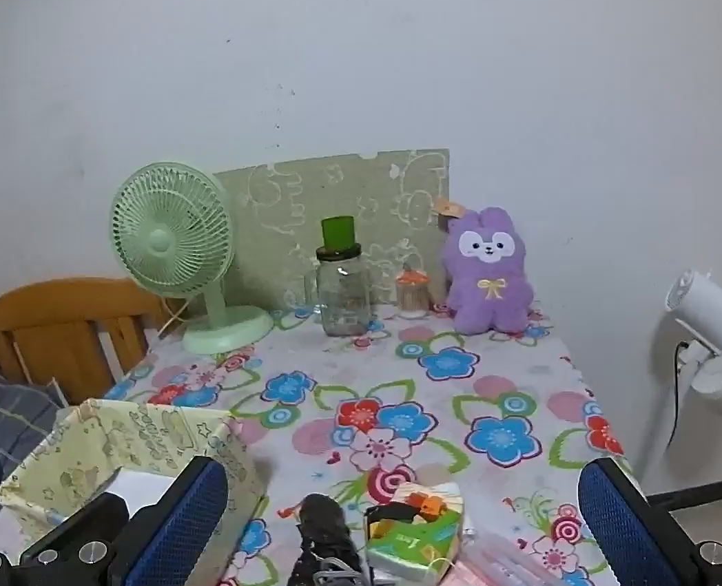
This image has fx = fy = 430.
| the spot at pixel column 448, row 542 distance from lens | 25 cm |
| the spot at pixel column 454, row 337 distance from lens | 68 cm |
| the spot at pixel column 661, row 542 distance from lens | 6 cm |
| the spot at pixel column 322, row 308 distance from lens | 70 cm |
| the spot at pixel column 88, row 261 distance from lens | 87 cm |
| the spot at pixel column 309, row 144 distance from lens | 75 cm |
